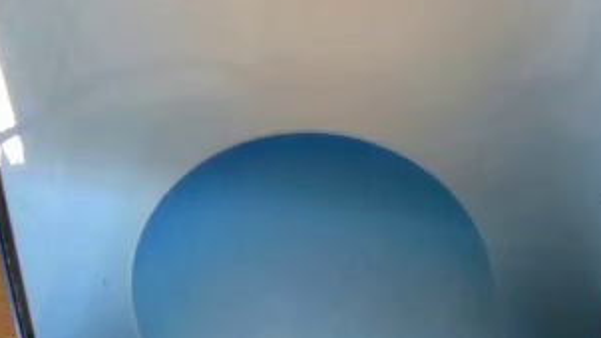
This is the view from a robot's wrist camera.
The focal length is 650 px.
How far from the camera would you say the point at (182, 261) is in m?
0.078
i need the depth for the point at (144, 148)
Give it in m.
0.074
I want to know how far the point at (62, 329) is from the camera. Give it in m.
0.082
From the camera, how far is the point at (231, 307) in m?
0.080
Compute the depth of the point at (207, 285) in camera coordinates. Give it in m.
0.079
From the point at (231, 307), how far is the point at (520, 335) in m?
0.036
Estimate the true distance between the point at (144, 148) and the point at (448, 323). Give it in m.
0.042
Report the point-to-point distance between the point at (182, 261) and the point at (207, 285). Give it in m.
0.004
